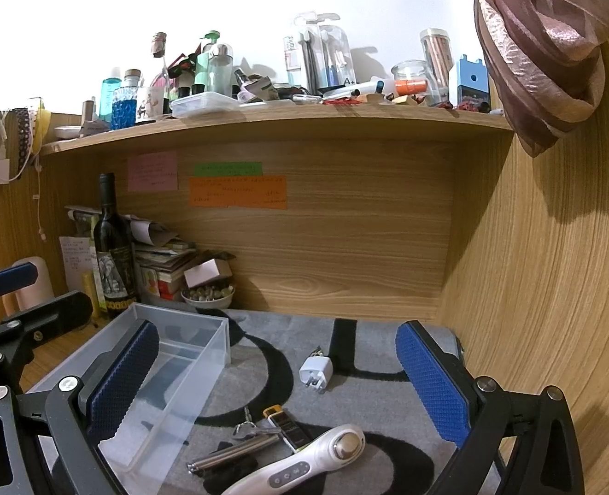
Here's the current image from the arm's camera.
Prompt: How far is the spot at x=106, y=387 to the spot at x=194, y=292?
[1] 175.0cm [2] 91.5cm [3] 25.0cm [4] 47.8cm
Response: [4] 47.8cm

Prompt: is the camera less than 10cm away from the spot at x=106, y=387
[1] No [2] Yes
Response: [2] Yes

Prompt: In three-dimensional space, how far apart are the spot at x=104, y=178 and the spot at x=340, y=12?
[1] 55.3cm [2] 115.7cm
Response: [1] 55.3cm

